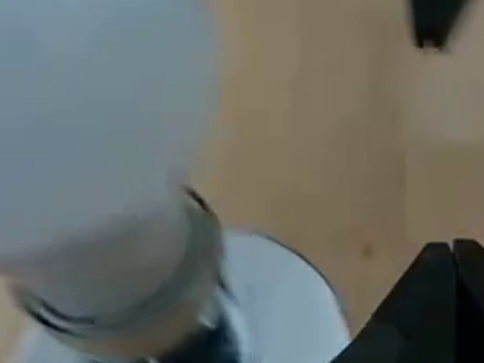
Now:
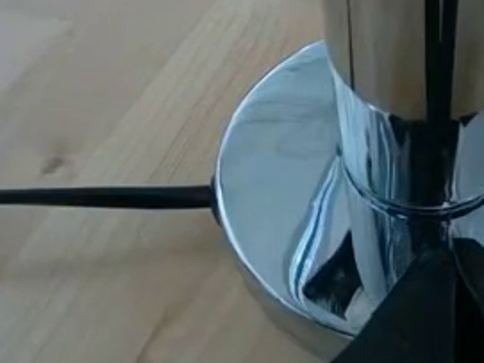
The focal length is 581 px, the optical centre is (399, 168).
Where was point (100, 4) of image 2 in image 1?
out of view
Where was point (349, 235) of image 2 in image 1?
out of view
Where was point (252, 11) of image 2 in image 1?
hidden
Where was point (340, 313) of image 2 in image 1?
out of view
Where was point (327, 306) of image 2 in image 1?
out of view
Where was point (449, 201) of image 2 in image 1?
out of view
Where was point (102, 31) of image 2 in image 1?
out of view
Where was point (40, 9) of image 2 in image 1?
out of view
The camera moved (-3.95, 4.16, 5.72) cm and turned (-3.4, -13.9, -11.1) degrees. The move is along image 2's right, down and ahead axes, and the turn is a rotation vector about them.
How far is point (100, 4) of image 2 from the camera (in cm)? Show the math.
Match in image 1: out of view, so can't triangulate
Depth by eye ≈ 19.3 cm
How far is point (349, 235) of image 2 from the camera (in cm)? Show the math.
Match in image 1: out of view, so can't triangulate
Depth by eye ≈ 12.6 cm
